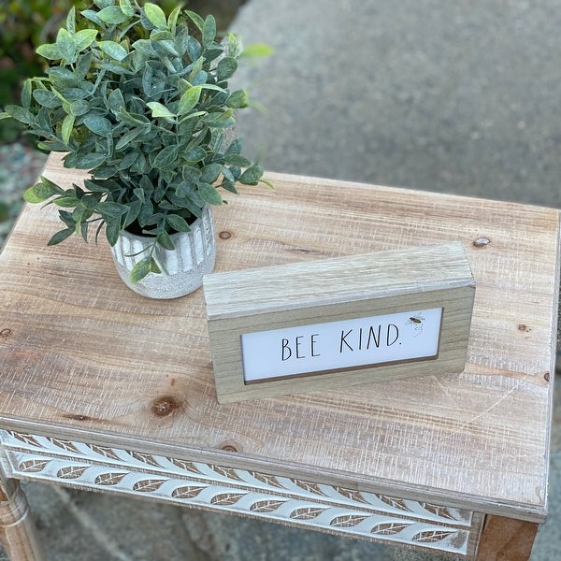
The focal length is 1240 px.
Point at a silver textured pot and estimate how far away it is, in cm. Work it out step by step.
Location: (169, 261)
Endpoints: (119, 274), (215, 247)
Size in pixels = √((215 − 119)² + (274 − 247)²) = 100 px
Physical size ≈ 9.6 cm
Distance from the camera = focal length × physical size ÷ size in pixels = 1240 × 9.6 ÷ 100 = 119.0 cm
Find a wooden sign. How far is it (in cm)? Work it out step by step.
Location: (338, 322)
Endpoints: (211, 342), (473, 297)
Size in pixels = √((473 − 211)² + (342 − 297)²) = 266 px
Physical size ≈ 23.2 cm
Distance from the camera = focal length × physical size ÷ size in pixels = 1240 × 23.2 ÷ 266 = 108.2 cm
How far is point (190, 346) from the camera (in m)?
1.188
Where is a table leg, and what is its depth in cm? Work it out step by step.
Location: (506, 539)
Endpoints: (479, 544), (535, 534)
Size in pixels = √((535 − 479)² + (544 − 534)²) = 57 px
Physical size ≈ 5.2 cm
Distance from the camera = focal length × physical size ÷ size in pixels = 1240 × 5.2 ÷ 57 = 113.1 cm
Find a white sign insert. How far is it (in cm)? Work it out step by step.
Location: (340, 345)
Endpoints: (243, 360), (439, 330)
Size in pixels = √((439 − 243)² + (360 − 330)²) = 198 px
Physical size ≈ 17.7 cm
Distance from the camera = focal length × physical size ÷ size in pixels = 1240 × 17.7 ÷ 198 = 110.8 cm
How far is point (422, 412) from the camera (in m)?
1.130
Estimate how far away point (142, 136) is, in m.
1.059
